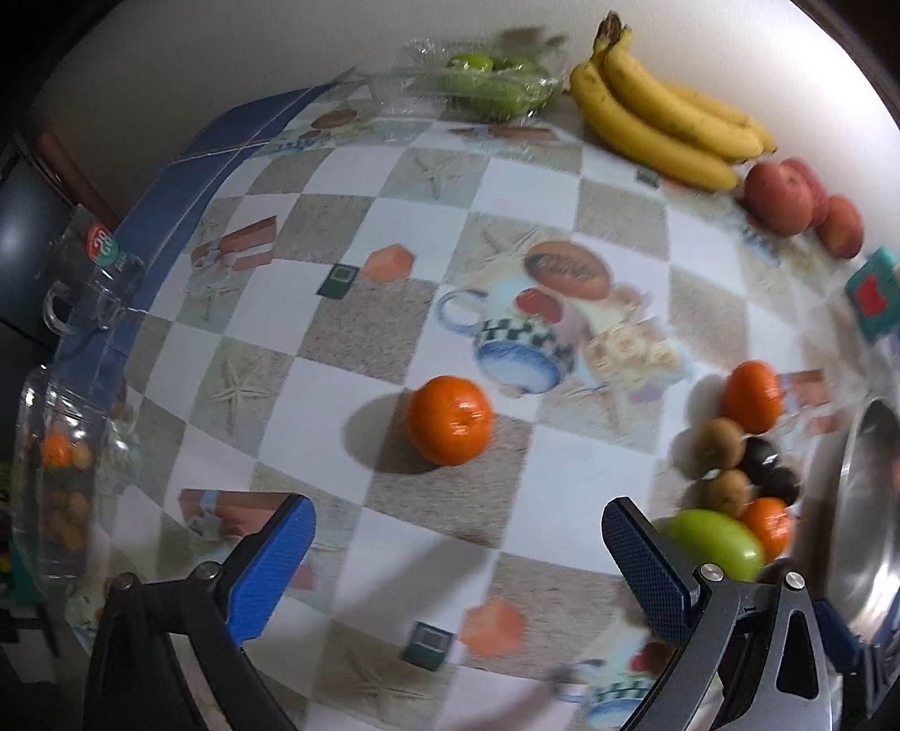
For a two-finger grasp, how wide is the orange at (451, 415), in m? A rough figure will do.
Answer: 0.03 meters.
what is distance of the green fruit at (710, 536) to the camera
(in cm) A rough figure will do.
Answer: 11 centimeters.
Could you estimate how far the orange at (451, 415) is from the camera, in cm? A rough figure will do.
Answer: 13 centimeters.
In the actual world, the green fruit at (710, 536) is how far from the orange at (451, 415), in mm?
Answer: 128 millimeters.
